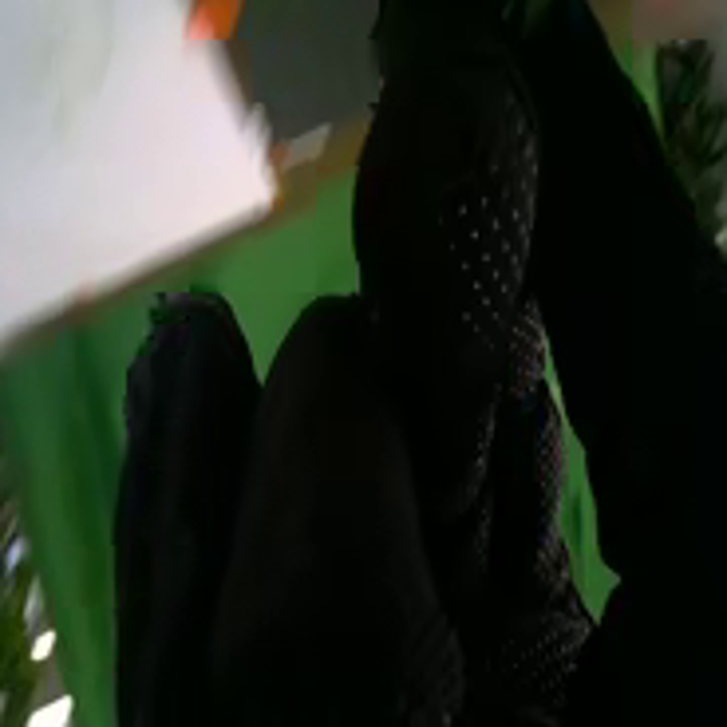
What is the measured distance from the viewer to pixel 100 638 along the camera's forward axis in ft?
4.205

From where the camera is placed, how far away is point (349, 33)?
0.204 meters

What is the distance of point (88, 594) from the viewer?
4.187 ft

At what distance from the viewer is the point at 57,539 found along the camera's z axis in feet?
4.147

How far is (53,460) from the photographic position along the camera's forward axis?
4.141 feet

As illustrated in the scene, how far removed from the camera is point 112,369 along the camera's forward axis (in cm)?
129.5

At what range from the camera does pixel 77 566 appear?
127.0 cm

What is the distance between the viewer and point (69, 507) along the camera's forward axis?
4.159 ft
